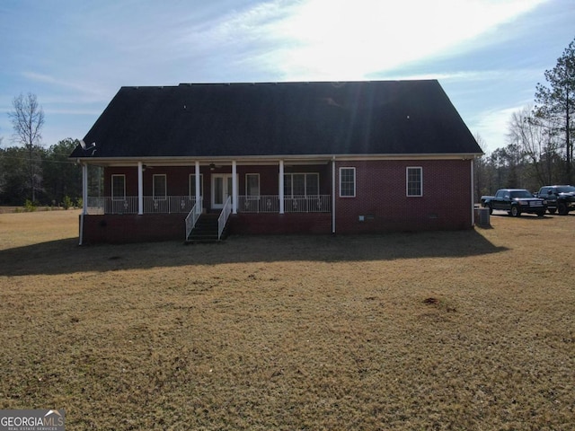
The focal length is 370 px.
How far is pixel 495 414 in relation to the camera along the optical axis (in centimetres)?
375

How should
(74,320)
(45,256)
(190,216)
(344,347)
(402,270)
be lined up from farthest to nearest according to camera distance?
(190,216) > (45,256) > (402,270) > (74,320) > (344,347)

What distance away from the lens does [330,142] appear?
58.1 feet

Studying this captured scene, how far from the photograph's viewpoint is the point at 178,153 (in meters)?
17.3

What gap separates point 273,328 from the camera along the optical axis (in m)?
5.86

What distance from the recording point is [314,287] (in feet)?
26.7

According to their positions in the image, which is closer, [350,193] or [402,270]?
[402,270]

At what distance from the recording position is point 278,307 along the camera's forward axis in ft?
22.4

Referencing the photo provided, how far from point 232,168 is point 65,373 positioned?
1446 cm

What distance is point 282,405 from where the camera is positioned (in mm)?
3957

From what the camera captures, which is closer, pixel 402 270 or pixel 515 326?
pixel 515 326

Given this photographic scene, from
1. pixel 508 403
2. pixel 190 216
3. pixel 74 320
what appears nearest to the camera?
pixel 508 403

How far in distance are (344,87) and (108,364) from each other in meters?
19.6

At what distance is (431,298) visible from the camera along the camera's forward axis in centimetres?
700

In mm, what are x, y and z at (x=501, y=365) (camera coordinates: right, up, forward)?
(2646, -1859, 4574)

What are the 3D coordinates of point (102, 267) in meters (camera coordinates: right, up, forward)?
(-5.67, -1.59, 11.38)

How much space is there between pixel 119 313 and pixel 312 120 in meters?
14.8

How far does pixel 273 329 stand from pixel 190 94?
60.1ft

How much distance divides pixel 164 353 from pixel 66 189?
7546 cm

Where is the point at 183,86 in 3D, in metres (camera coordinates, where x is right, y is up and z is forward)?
(-6.03, 7.49, 21.52)

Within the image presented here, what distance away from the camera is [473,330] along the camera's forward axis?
5.53m

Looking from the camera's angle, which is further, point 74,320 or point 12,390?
point 74,320

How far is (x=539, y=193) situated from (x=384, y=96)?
14.6 meters
